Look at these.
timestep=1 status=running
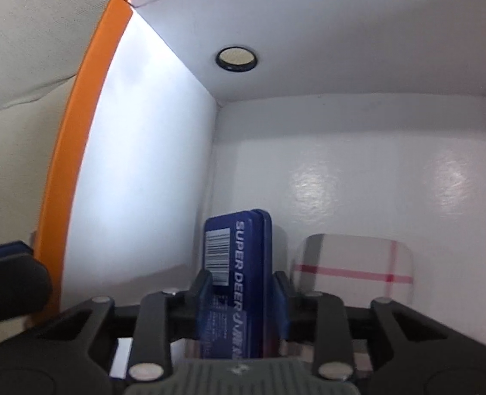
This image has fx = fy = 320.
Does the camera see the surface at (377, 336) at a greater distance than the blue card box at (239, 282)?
no

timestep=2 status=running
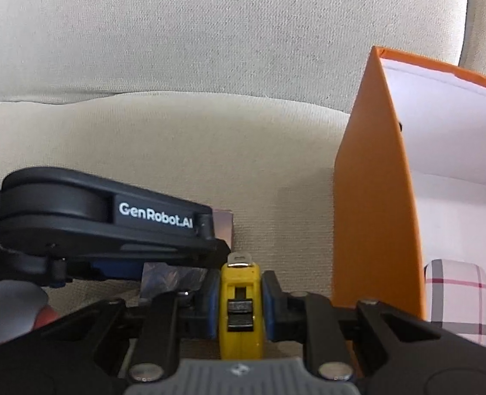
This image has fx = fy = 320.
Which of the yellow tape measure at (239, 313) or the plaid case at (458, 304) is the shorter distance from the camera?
the yellow tape measure

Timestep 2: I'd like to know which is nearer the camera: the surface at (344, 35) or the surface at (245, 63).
the surface at (344, 35)

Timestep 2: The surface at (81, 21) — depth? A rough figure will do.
31 cm

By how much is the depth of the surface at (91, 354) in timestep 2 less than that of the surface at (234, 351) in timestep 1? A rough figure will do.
6 cm

